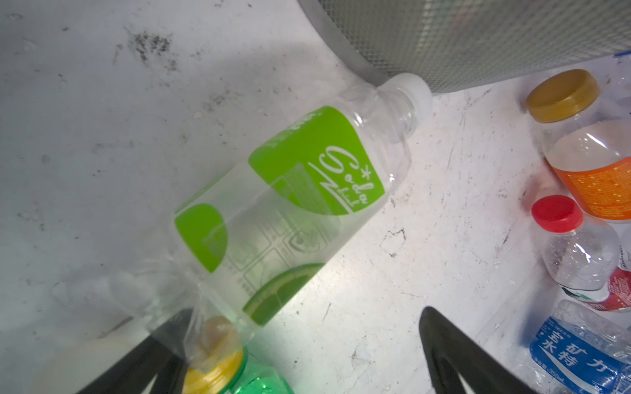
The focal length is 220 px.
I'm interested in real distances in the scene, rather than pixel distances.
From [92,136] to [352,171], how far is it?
0.410 feet

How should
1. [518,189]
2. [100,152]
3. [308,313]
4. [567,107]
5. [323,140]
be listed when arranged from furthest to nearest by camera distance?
[518,189]
[567,107]
[308,313]
[100,152]
[323,140]

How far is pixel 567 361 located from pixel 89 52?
44.2 cm

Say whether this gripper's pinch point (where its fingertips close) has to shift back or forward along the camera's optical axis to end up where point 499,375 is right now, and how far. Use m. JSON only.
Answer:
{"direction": "back", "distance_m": 0.033}

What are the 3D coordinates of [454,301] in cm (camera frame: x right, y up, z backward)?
(13.8, -9.7, -21.2)

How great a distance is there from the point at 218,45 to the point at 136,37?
0.038 meters

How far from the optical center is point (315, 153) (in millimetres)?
84

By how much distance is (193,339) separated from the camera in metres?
0.080

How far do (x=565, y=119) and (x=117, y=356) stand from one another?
38.4cm

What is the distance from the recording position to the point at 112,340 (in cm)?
11.9

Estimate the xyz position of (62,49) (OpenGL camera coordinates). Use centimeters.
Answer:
(-11.3, 6.1, -10.1)

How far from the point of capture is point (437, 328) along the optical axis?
0.272ft

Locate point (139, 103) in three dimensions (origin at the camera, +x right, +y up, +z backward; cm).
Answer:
(-8.6, 4.3, -11.2)

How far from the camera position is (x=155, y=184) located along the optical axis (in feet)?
0.389

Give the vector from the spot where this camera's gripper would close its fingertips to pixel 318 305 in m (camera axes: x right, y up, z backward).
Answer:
(0.007, -0.025, -0.067)

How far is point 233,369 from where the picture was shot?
101 mm

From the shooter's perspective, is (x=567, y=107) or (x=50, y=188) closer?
(x=50, y=188)

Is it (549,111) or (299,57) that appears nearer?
(299,57)

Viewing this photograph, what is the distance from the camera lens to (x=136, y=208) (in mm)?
117

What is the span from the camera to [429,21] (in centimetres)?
10.9

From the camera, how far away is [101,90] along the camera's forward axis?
107mm

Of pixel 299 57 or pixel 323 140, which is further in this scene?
pixel 299 57

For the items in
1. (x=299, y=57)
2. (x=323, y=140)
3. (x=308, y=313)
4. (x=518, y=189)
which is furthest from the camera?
(x=518, y=189)

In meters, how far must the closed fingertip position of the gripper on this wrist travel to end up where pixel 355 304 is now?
0.091

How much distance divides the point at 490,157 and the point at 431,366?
196 mm

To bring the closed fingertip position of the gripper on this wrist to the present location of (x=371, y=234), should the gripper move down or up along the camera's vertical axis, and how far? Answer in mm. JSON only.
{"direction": "up", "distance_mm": 22}

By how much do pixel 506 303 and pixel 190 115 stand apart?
0.343 metres
